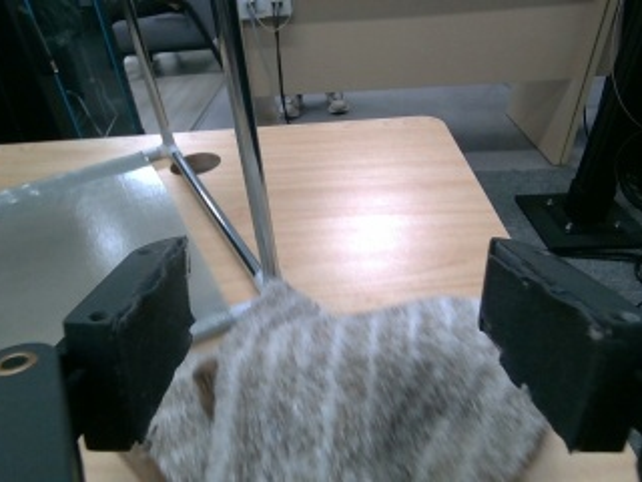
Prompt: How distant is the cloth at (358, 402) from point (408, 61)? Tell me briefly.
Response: Roughly 1.52 m.

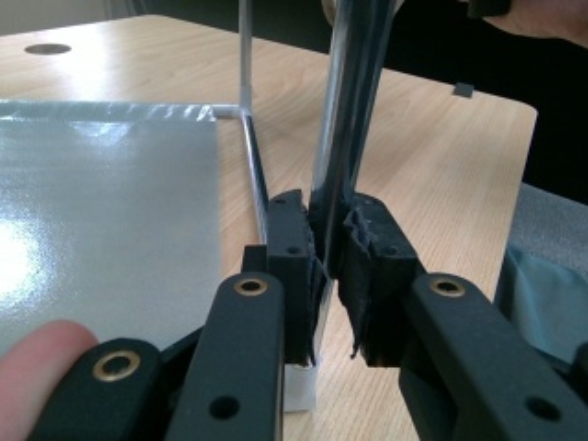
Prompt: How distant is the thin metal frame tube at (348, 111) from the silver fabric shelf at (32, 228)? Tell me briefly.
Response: Roughly 0.20 m.

